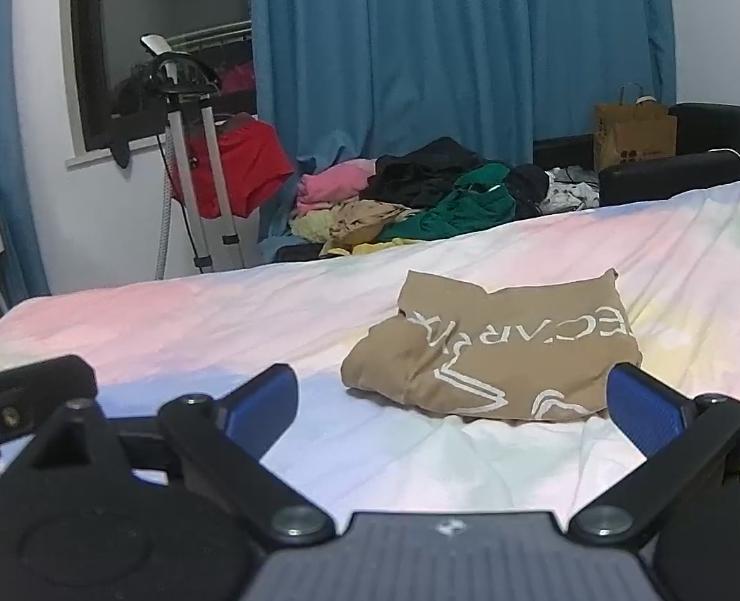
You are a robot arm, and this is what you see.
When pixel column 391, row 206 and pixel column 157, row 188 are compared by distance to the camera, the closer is pixel column 391, row 206.
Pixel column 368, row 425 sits forty-four centimetres from the camera.
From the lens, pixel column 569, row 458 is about thirty-five centimetres away.
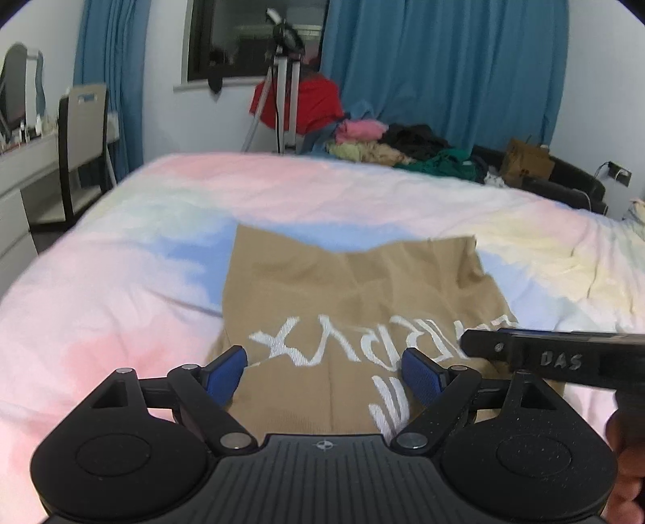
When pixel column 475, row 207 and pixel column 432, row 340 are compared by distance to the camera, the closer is pixel column 432, row 340.
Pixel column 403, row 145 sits one hundred twenty-eight centimetres from the camera.
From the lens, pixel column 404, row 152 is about one hundred twenty-seven centimetres away.
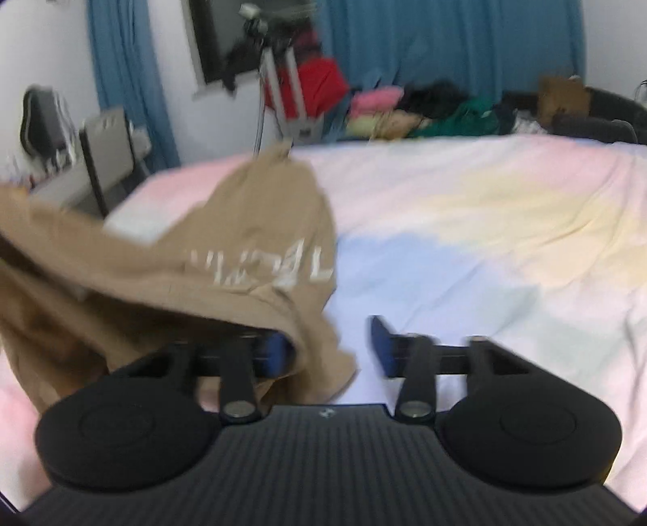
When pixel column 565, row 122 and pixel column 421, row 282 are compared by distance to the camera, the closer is pixel column 421, row 282.
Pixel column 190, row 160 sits one hundred seventy-four centimetres from the camera.
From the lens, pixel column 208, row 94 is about one hundred fifty-one centimetres away.
